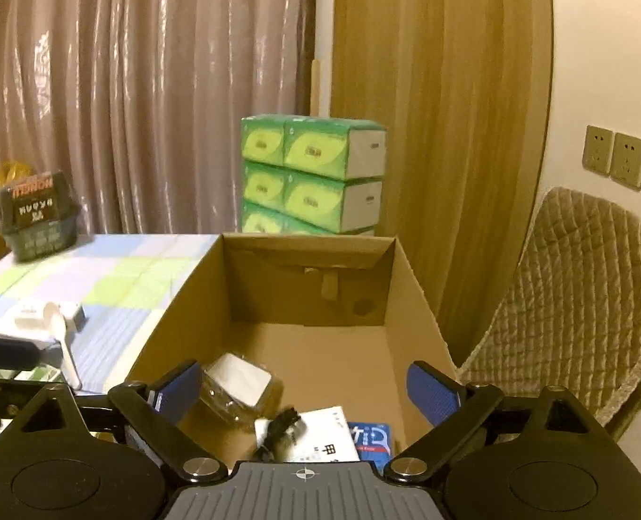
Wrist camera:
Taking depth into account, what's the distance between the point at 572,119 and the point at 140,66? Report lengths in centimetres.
157.5
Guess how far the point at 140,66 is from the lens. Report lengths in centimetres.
124.1
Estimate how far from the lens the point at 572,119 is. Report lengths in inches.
22.3
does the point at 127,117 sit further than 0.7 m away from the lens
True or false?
true
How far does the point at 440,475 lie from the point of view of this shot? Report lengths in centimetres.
5.6
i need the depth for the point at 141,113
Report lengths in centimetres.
133.0
